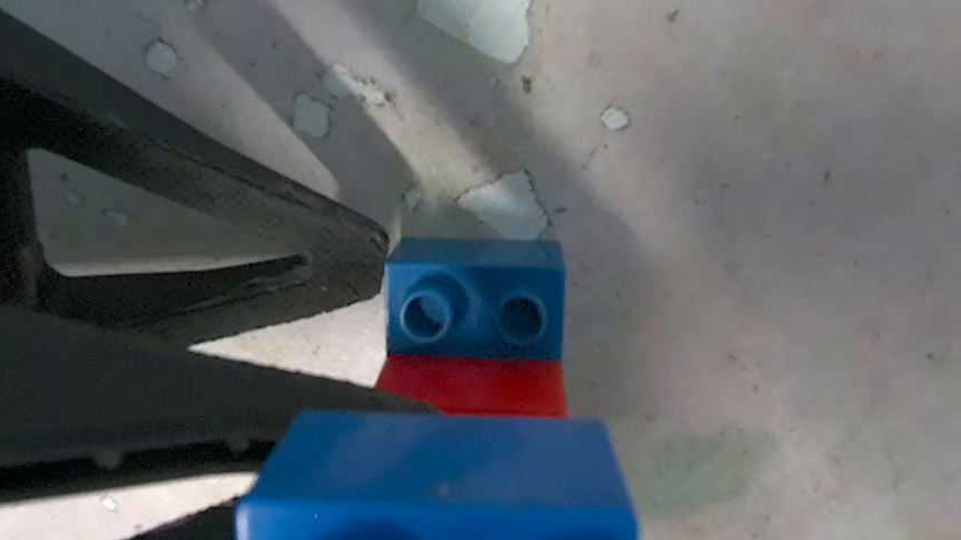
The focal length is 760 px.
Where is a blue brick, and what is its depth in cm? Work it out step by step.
Position in the image: (475, 292)
Edge pixels: (388, 296), (564, 301)
Apparent span = sqrt((564 - 388)^2 + (301 - 296)^2) = 176 px
Real span ≈ 2.9 cm
Depth = focal length * real span / apparent span = 760 * 2.9 / 176 = 12.5 cm
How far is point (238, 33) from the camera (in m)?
0.15
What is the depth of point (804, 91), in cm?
13.9
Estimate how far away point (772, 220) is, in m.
0.14
